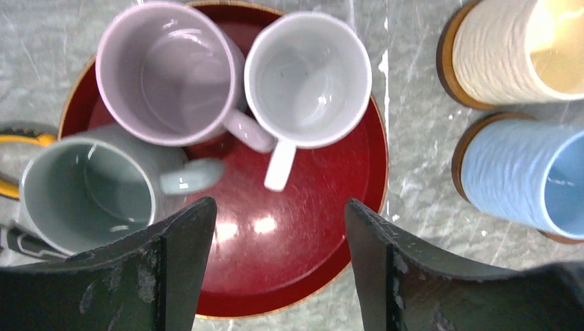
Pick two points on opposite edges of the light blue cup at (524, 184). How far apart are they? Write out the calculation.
Real size ≈ 9.4 cm
Endpoints: (519, 223), (534, 120)
Size in pixels = √((534 − 519)² + (223 − 120)²) = 104 px
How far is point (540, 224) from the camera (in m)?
0.241
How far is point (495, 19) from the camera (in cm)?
23.5
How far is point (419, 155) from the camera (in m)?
0.317
